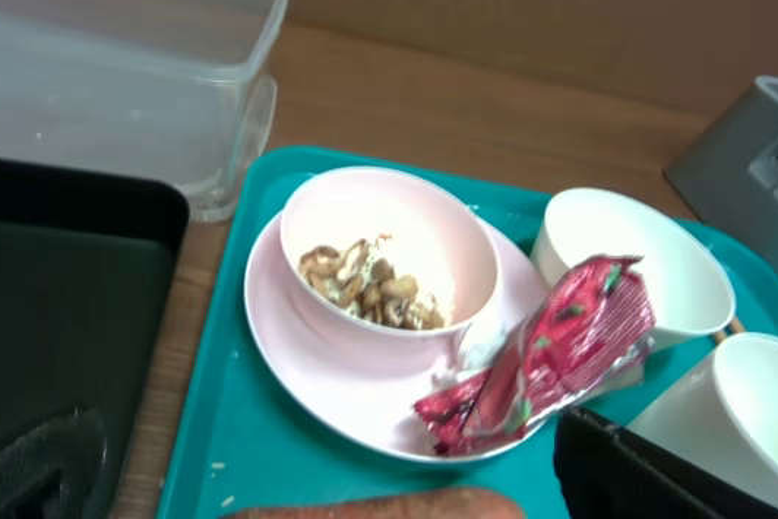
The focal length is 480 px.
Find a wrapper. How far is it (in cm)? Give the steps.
Position in the image: (578, 342)
Edges: (429, 427), (645, 292)
Size in pixels = √((645 − 429)² + (427 − 292)²) = 255 px
Actual size ≈ 12.2 cm
Depth = focal length × actual size ÷ size in pixels = 480 × 12.2 ÷ 255 = 23.0 cm
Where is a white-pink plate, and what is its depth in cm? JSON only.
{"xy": [356, 399], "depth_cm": 23.1}
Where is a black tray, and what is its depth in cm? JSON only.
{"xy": [18, 253], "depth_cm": 26.0}
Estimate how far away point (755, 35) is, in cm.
52.6
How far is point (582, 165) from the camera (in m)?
0.450
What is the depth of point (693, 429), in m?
0.195
